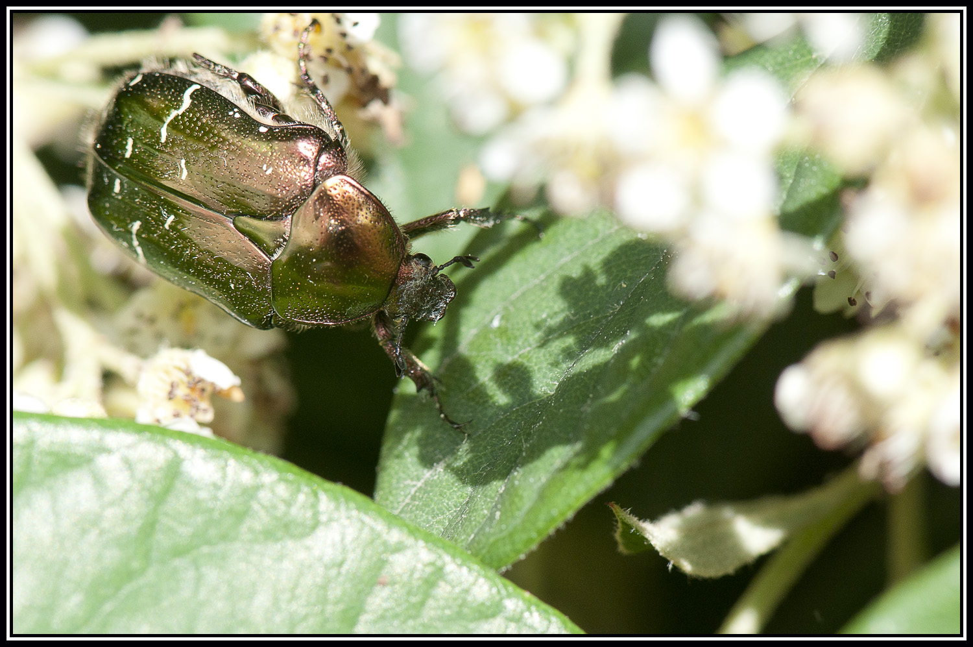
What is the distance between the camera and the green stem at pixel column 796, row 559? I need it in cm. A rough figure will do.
about 6 cm
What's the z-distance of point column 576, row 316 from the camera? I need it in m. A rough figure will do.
about 0.06 m
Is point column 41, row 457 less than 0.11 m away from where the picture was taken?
yes
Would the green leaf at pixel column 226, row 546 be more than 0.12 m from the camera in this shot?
no
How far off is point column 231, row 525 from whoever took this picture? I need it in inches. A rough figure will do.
about 2 in
